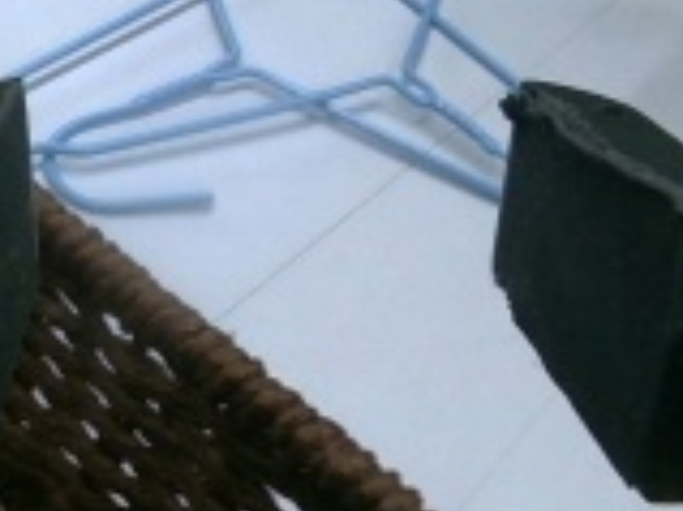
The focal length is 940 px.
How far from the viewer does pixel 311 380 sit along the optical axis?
0.290 meters

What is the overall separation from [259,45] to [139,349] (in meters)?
0.255

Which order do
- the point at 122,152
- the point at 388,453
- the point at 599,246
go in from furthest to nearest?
the point at 122,152, the point at 388,453, the point at 599,246

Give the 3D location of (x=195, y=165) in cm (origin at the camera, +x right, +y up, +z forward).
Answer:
(-5.4, 3.3, 33.8)

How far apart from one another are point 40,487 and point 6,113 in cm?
13.7

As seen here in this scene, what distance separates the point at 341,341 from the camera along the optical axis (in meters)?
0.302

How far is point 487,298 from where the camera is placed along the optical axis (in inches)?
12.92

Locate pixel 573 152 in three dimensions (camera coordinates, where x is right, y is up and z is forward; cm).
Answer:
(2.4, 1.1, 10.2)

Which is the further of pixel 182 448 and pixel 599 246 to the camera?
pixel 182 448

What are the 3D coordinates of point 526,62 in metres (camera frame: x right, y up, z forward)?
(0.079, 0.085, 0.423)

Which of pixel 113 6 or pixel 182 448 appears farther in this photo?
pixel 113 6

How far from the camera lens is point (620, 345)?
0.310ft

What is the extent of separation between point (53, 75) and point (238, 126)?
0.249 feet

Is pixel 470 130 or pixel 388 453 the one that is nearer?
pixel 388 453

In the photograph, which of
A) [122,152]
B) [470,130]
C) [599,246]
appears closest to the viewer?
[599,246]

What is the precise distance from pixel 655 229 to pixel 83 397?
0.125m

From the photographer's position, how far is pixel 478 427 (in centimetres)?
29.3

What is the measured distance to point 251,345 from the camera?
0.959 ft

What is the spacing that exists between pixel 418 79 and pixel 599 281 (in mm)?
308

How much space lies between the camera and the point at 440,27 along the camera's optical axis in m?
0.425

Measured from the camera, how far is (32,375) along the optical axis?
19.1 cm

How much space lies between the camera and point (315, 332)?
0.301 meters

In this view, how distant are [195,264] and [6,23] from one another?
0.145 meters
